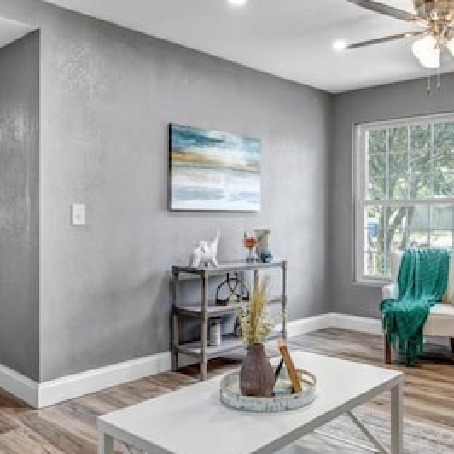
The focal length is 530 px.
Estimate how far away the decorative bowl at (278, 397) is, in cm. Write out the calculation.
Opposite edges: (219, 391), (316, 395)
True size ≈ 33.4 cm
Apparent size = sqrt((316 - 219)^2 + (395 - 391)^2) = 97 px
Depth = focal length * true size / apparent size = 530 * 33.4 / 97 = 182.5 cm
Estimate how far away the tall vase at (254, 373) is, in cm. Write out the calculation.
Opposite edges: (256, 343), (256, 397)
True size ≈ 19.1 cm
Apparent size = 397 - 343 = 54 px
Depth = focal length * true size / apparent size = 530 * 19.1 / 54 = 187.5 cm
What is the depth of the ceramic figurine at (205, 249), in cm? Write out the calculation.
Opposite edges: (217, 231), (217, 266)
True size ≈ 26.1 cm
Apparent size = 266 - 231 = 35 px
Depth = focal length * true size / apparent size = 530 * 26.1 / 35 = 395.2 cm
